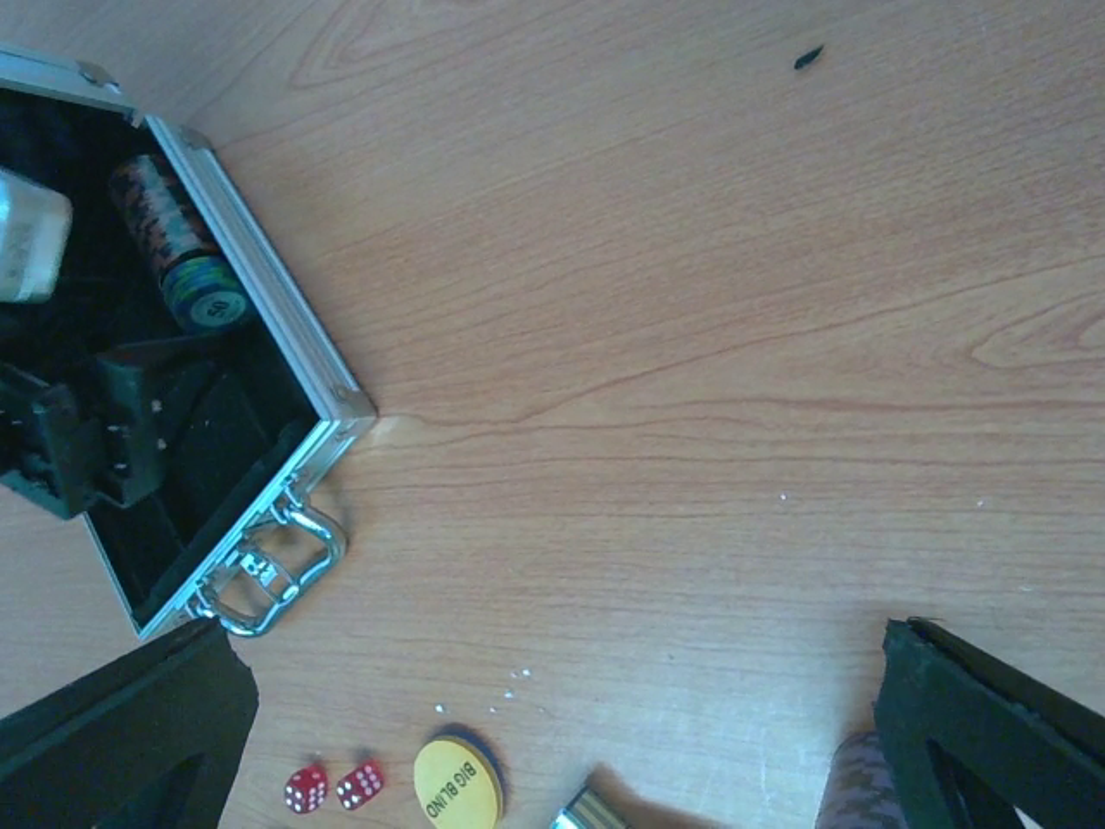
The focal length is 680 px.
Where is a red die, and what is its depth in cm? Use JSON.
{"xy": [363, 784], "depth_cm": 33.3}
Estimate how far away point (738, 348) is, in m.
0.240
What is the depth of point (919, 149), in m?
0.209
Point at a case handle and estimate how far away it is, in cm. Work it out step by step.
Location: (297, 513)
Edge pixels: (239, 544), (298, 597)
Span in pixels = sqrt((298 - 239)^2 + (597 - 544)^2) = 79 px
Physical span: about 4.0 cm
Distance from the camera = focal length * physical span / span in pixels = 680 * 4.0 / 79 = 34.4 cm
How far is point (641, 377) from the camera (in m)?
0.259
